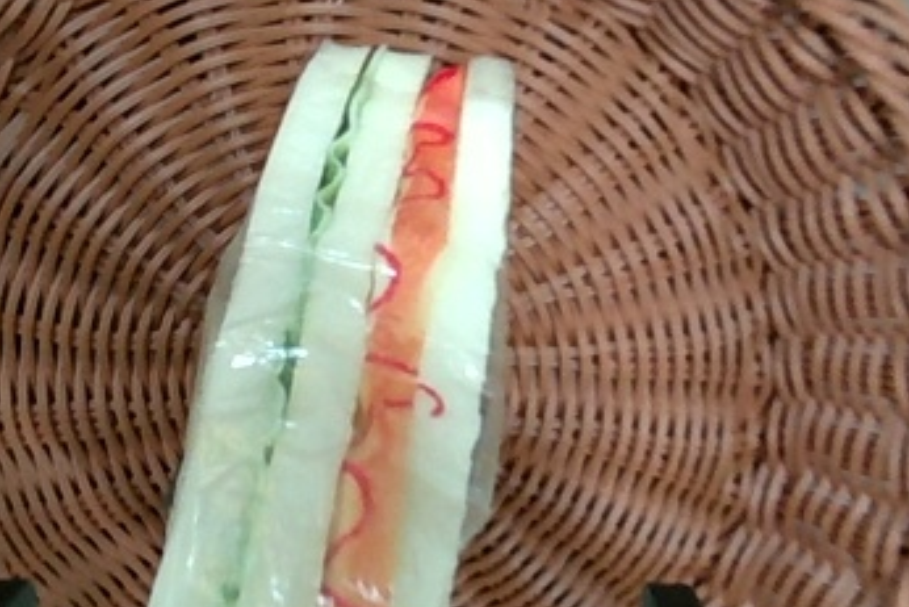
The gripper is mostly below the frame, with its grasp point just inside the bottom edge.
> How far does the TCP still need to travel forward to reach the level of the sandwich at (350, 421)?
0.6 inches
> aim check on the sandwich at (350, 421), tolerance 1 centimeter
No
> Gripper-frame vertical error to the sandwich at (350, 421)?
Up by 1.0 inches
